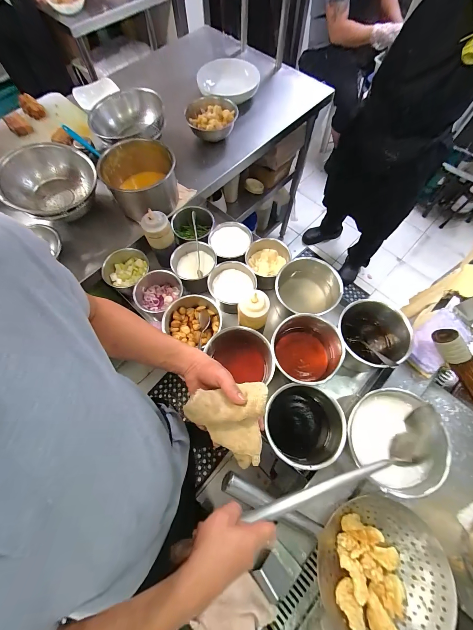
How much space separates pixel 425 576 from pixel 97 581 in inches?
22.39

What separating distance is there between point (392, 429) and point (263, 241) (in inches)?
20.83

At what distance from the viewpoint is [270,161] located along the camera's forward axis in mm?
1031

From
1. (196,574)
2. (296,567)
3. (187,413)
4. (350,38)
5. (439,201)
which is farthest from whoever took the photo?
(439,201)

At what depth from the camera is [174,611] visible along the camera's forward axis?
0.278 meters

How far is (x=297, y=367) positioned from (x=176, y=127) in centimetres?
81.7

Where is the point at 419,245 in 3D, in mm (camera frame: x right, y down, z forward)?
(1226, -468, 1733)

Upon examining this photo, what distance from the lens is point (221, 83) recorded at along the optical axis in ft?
3.016

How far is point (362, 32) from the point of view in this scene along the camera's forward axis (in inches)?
51.82

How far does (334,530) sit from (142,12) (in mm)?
2138

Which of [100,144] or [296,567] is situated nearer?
[296,567]

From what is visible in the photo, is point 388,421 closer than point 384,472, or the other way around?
point 384,472

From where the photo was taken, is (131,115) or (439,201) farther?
(439,201)

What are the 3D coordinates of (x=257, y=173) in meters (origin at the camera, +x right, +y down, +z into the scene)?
(0.091, -0.603, 1.107)

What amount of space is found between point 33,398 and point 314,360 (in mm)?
558

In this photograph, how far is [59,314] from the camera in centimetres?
22.6

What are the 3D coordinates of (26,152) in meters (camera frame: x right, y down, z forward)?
(-0.552, -0.429, 0.681)

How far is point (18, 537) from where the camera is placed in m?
0.173

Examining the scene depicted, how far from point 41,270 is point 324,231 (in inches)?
64.47

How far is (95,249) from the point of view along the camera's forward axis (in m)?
0.752

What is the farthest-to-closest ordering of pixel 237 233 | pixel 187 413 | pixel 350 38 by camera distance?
pixel 350 38
pixel 237 233
pixel 187 413

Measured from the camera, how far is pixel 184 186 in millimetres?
783

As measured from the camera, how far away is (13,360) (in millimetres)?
186
